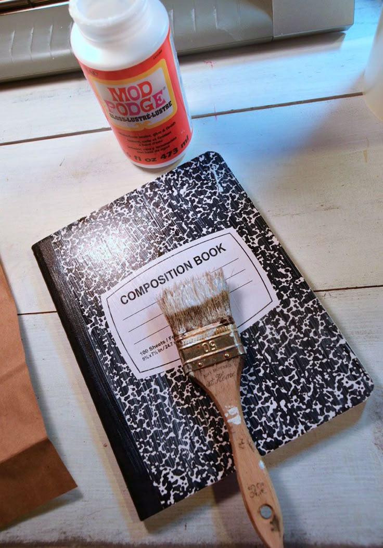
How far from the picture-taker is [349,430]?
365 mm

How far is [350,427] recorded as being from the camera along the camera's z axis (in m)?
0.37

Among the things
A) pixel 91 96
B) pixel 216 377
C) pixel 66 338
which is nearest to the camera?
pixel 216 377

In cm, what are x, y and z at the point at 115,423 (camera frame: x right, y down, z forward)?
(-7, 14, 38)

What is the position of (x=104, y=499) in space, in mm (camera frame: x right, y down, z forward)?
(-82, 211, 372)

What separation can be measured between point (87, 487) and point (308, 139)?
0.44 meters

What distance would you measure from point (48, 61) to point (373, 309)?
49 cm

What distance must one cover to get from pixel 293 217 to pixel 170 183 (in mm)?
143

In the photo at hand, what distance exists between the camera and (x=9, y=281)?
1.50ft

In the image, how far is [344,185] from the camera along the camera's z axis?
444mm

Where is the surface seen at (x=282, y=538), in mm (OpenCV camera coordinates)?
(69, 201, 301)

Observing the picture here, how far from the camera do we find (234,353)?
1.15 ft

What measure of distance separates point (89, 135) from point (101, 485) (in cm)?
40

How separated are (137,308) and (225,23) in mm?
361

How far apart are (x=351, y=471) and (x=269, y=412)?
9 centimetres

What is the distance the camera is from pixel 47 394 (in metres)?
0.41

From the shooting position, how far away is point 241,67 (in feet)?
1.70

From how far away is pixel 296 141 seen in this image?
0.47 metres

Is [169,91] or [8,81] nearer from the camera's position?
[169,91]

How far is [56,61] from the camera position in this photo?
510 millimetres

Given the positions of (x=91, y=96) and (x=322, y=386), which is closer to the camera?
(x=322, y=386)

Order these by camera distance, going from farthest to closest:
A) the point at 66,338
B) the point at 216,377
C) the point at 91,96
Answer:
the point at 91,96 → the point at 66,338 → the point at 216,377

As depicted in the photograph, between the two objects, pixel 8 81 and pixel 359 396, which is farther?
pixel 8 81
